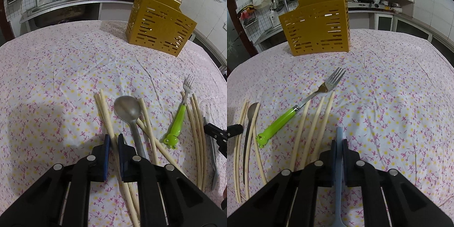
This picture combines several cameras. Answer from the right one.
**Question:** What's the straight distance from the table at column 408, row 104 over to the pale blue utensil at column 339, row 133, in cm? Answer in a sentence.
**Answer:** Between the table at column 408, row 104 and the pale blue utensil at column 339, row 133, the distance is 11.1 cm.

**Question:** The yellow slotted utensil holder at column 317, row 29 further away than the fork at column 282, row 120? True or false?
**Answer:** true

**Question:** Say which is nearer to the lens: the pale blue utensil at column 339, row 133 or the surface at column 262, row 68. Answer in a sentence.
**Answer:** For the pale blue utensil at column 339, row 133 versus the surface at column 262, row 68, closer to the camera is the pale blue utensil at column 339, row 133.

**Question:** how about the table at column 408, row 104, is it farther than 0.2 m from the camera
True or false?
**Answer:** false

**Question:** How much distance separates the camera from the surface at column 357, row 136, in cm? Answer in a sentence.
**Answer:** The surface at column 357, row 136 appears at a camera distance of 12.6 cm.

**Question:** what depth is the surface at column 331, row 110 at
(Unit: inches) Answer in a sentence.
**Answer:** The surface at column 331, row 110 has a depth from the camera of 5.8 in.

